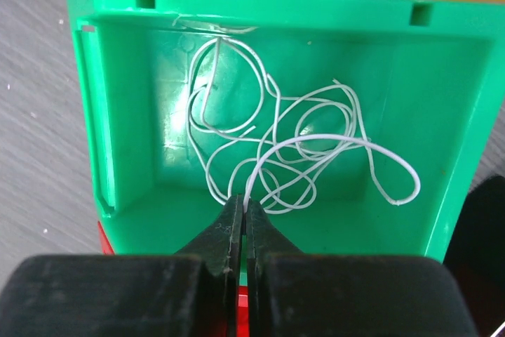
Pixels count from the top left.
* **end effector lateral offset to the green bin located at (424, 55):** Right 8 centimeters
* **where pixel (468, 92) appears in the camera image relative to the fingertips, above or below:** Above
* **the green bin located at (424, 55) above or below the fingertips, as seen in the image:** Above
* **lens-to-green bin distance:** 14 centimeters
